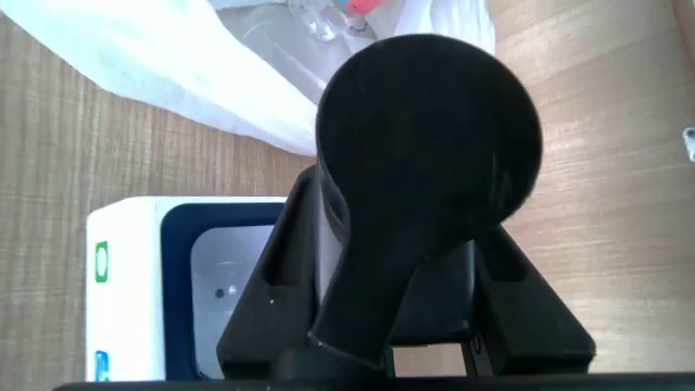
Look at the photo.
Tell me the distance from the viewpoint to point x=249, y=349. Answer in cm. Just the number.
6.9
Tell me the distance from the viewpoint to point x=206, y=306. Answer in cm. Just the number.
14.7
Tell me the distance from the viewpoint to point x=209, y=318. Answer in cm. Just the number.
14.6
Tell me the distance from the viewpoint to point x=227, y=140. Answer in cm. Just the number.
23.1
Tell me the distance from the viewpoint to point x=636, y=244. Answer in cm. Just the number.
33.1
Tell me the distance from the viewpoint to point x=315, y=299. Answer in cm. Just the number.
7.9
